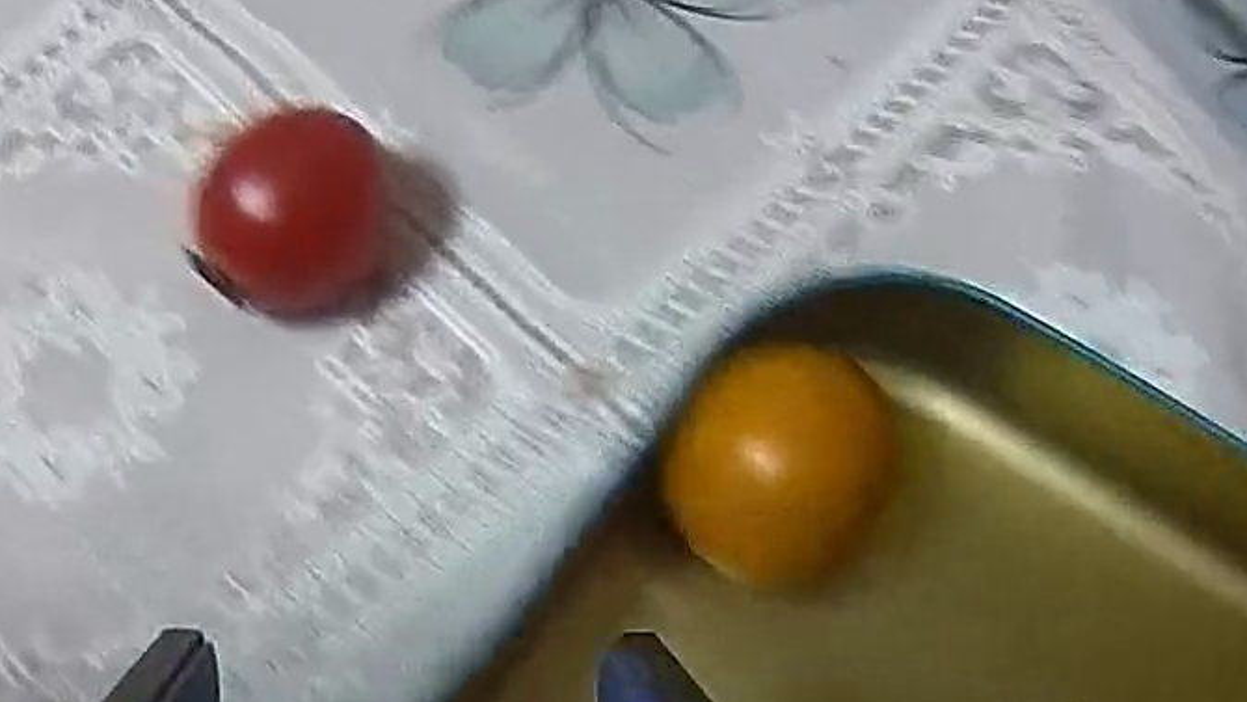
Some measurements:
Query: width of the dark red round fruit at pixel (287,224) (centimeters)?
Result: 3.3 centimeters
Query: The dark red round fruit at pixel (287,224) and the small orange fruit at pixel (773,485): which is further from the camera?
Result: the dark red round fruit
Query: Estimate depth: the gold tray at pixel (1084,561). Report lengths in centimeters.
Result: 22.0 centimeters
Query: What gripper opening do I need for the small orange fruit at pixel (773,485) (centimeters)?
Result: 3.4 centimeters
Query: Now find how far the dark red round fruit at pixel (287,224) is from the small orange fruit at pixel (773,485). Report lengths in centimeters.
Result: 9.1 centimeters
